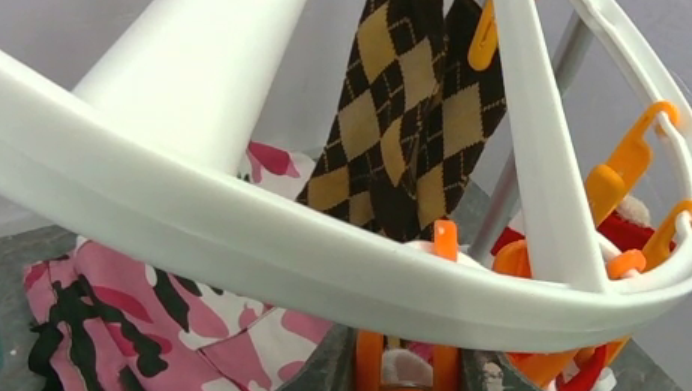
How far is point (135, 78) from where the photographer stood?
0.336 ft

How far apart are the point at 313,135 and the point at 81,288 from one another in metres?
0.35

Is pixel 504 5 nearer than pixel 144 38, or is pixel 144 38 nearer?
pixel 144 38

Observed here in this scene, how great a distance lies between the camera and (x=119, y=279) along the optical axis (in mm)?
533

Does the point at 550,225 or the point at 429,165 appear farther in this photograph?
the point at 429,165

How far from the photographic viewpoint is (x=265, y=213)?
0.08 meters

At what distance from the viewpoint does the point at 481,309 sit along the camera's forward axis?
9.9cm

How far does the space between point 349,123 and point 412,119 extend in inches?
2.30

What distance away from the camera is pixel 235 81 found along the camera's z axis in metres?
0.11

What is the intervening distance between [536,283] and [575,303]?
0.44 inches

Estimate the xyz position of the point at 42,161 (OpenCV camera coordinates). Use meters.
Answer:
(-0.034, -0.004, 0.079)

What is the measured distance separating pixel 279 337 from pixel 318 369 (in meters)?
0.46

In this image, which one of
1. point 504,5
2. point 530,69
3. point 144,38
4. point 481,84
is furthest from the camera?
point 481,84

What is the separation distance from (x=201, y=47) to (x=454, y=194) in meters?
0.31

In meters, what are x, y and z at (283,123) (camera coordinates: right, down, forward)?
(-0.069, -0.081, 0.766)

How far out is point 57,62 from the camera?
57.4 centimetres

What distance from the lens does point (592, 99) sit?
70.2 centimetres

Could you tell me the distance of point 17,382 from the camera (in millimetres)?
513

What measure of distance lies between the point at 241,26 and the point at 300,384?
0.205 ft

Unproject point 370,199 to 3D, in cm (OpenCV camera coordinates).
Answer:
(1.9, 0.4, 46.0)

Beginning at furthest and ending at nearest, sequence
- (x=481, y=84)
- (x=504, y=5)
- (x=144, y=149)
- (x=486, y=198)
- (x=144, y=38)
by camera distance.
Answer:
1. (x=486, y=198)
2. (x=481, y=84)
3. (x=504, y=5)
4. (x=144, y=38)
5. (x=144, y=149)

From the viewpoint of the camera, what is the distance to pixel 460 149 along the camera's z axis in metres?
0.39
